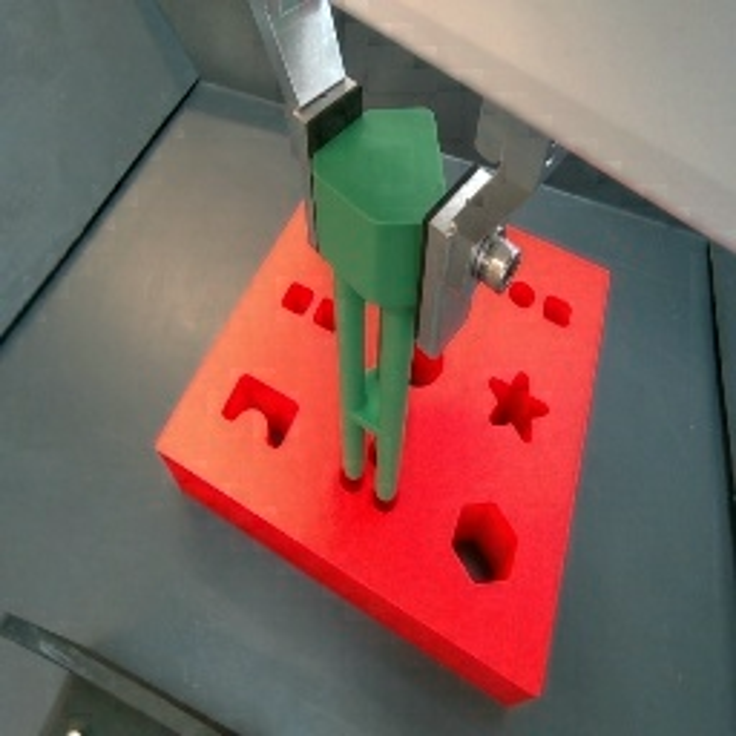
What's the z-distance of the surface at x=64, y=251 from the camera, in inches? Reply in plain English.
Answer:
In camera coordinates, the surface at x=64, y=251 has a depth of 15.0 in.
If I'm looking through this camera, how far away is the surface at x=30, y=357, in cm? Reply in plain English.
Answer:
The depth of the surface at x=30, y=357 is 34.0 cm.
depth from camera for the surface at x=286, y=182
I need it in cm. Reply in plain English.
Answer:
Measured from the camera, the surface at x=286, y=182 is 42.9 cm away.
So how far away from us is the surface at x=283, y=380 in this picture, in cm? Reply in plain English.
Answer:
In camera coordinates, the surface at x=283, y=380 has a depth of 27.9 cm.
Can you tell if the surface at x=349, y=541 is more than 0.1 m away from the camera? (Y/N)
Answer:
Y
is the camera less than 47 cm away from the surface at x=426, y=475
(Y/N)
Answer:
Y
